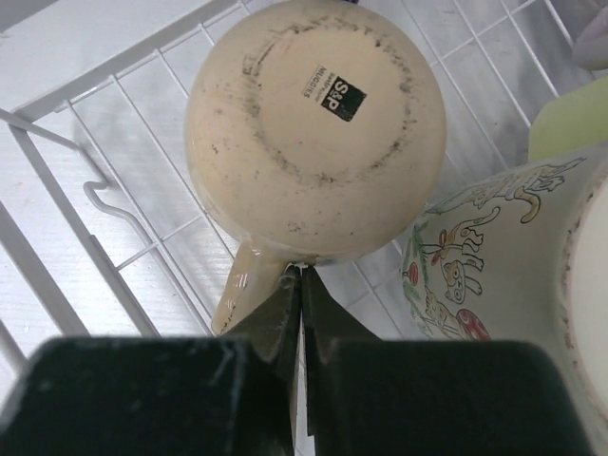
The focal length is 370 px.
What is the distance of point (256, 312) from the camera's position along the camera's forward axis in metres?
0.097

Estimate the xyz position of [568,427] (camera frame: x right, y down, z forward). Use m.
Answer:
(0.021, 0.016, 0.030)

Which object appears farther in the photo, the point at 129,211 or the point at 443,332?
the point at 129,211

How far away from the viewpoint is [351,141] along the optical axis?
0.110 metres

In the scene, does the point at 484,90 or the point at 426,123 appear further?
the point at 484,90

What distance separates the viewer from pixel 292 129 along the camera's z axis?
0.353ft

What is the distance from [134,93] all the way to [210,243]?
10.7cm

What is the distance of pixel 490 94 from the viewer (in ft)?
0.853

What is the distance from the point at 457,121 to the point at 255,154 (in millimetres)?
200

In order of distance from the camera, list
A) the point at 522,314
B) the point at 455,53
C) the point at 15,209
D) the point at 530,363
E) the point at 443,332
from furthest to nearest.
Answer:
the point at 455,53
the point at 15,209
the point at 443,332
the point at 522,314
the point at 530,363

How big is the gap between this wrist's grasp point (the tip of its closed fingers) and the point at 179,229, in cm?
11.6

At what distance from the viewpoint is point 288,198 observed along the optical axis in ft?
0.355

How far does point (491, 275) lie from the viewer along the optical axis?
12.3cm

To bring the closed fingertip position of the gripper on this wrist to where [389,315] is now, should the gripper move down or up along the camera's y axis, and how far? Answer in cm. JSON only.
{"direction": "down", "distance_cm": 3.9}

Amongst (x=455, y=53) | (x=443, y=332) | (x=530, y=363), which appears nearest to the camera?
(x=530, y=363)

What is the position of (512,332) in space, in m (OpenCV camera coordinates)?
(0.063, 0.031, 0.112)

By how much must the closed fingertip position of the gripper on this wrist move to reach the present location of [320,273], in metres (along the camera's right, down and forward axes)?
(0.011, 0.010, 0.093)

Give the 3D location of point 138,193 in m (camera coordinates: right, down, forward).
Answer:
(-0.105, -0.023, 0.231)

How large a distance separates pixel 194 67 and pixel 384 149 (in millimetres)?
178

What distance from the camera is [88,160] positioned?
0.748 feet

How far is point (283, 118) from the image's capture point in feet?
0.353

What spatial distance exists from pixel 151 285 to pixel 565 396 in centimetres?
23.2

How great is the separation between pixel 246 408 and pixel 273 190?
77 millimetres

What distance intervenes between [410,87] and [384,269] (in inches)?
5.95

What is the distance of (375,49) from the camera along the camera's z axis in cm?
11.2

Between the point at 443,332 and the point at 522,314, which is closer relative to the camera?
the point at 522,314

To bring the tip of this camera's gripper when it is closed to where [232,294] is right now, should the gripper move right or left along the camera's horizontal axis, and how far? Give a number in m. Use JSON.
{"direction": "left", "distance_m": 0.025}
